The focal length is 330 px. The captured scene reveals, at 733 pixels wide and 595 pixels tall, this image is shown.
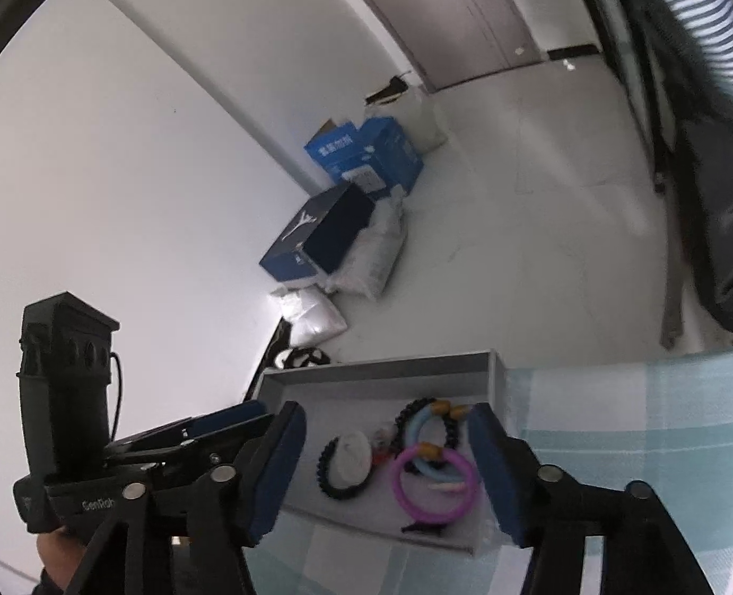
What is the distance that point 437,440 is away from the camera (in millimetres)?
190

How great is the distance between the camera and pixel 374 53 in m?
1.616

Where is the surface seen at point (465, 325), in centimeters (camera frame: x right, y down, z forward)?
(23.6, 6.4, 75.0)

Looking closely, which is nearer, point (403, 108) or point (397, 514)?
point (397, 514)

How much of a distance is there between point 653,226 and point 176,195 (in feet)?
4.312

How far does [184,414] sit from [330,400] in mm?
841

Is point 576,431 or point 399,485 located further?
point 399,485

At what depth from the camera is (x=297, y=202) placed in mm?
1193

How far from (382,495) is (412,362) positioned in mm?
101

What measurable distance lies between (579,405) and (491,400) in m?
0.074

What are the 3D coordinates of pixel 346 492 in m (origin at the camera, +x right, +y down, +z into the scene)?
(-0.017, 0.138, 0.202)

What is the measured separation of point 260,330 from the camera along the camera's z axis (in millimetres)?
1060

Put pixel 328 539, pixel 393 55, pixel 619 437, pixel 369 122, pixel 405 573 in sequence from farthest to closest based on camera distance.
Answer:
1. pixel 393 55
2. pixel 369 122
3. pixel 328 539
4. pixel 405 573
5. pixel 619 437

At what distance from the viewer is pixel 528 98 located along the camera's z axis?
48.10 inches

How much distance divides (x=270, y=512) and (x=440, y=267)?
2.901ft

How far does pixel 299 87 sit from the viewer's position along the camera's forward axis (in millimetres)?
1213

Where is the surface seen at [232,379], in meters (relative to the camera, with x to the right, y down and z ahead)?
(-0.438, 0.257, 0.973)

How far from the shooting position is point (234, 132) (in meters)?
0.988

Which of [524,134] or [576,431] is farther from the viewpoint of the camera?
[524,134]

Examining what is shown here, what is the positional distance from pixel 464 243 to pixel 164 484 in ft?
3.035

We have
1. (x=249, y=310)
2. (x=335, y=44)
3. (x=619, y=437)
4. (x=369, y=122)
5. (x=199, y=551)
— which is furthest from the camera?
(x=335, y=44)

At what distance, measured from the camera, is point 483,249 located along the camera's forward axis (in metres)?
0.854

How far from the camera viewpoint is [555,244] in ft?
2.348
